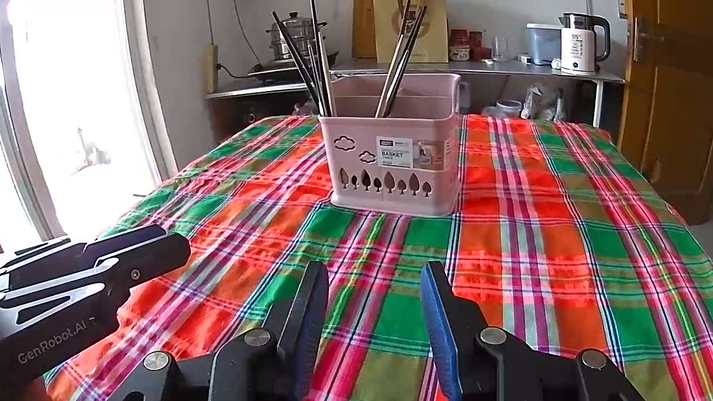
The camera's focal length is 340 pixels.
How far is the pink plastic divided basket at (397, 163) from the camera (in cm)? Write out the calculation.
True size ≈ 14.6 cm
Opposite edges: (325, 144), (457, 145)
Size in pixels = √((457 − 325)² + (145 − 144)²) = 132 px
Depth = focal length × true size / size in pixels = 340 × 14.6 / 132 = 37.6 cm
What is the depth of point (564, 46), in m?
1.08
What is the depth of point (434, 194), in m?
0.36
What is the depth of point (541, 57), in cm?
129.7
